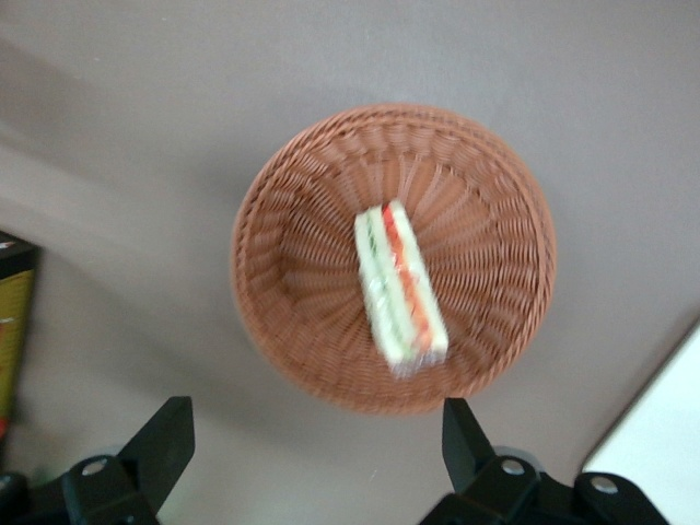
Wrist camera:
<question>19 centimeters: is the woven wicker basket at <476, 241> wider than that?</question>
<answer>yes</answer>
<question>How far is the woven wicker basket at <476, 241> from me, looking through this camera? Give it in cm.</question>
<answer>41.2</answer>
